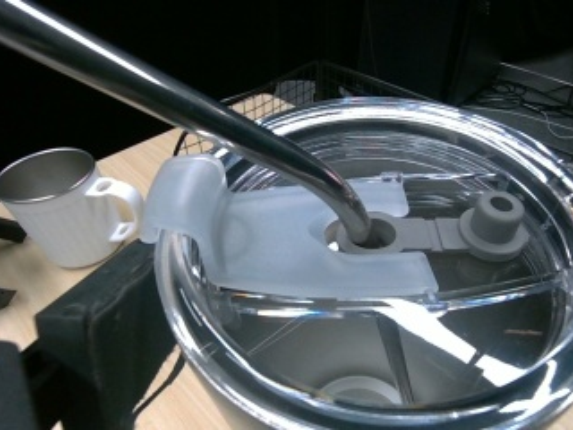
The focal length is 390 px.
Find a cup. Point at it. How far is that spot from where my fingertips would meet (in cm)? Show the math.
Where the fingertips would meet: pixel (370, 237), depth ≈ 11.2 cm
Cup: pixel (61, 201), depth ≈ 35.4 cm
Ahead = object depth − fingertip depth = 35.4 − 11.2 = 24.2 cm
Right of the fingertips ≈ -26.3 cm
Down from the fingertips ≈ -1.9 cm
Straight-line distance = √(ahead² + right² + down²) = √(24.2² + (-26.3)² + (-1.9)²) = 35.8 cm
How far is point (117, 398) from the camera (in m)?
0.062
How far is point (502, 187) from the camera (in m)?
0.102
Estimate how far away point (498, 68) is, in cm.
213.1
